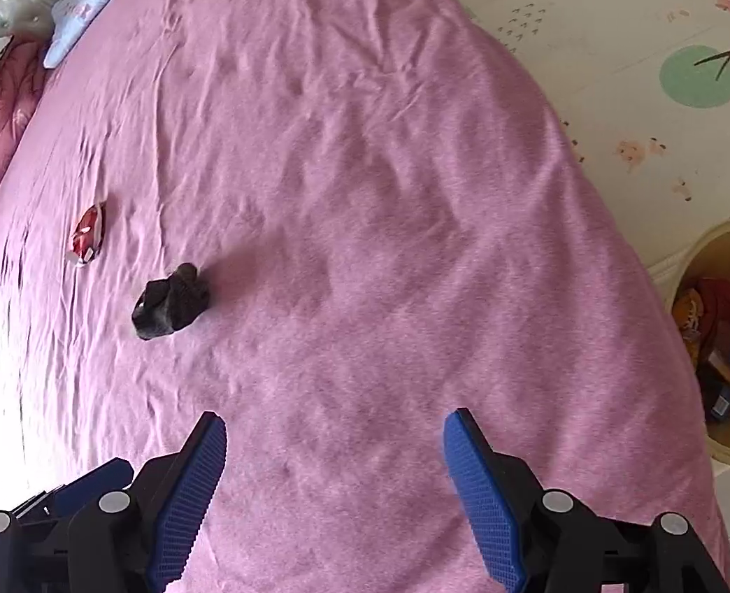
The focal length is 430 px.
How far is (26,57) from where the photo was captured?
43.44 inches

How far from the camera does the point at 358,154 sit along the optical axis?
32.9 cm

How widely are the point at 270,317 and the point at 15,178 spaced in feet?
4.565

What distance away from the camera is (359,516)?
0.873ft

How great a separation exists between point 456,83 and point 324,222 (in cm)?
15.3

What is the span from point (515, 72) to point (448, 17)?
0.287 ft

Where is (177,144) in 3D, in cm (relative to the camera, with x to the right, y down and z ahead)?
(-22.5, -18.8, 46.4)

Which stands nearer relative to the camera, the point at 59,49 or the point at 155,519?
the point at 155,519

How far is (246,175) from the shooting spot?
15.25 inches

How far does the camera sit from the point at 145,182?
0.489 m

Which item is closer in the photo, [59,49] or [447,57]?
[447,57]

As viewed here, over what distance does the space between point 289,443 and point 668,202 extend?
0.750 m

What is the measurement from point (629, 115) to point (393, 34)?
2.028 ft

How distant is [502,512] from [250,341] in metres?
0.297

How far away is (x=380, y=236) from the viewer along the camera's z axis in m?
0.305

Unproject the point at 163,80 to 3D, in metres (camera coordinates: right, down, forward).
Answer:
(-0.290, -0.322, 0.524)

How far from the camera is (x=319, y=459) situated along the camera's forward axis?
293 mm

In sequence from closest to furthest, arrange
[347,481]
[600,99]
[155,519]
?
[155,519] → [347,481] → [600,99]

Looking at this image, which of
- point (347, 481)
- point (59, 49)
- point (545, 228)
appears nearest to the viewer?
point (545, 228)

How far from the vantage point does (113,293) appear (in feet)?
1.610

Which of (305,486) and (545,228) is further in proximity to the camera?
(305,486)

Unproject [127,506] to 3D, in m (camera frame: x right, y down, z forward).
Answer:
(-0.049, 0.044, 0.072)

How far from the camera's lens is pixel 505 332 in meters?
0.249
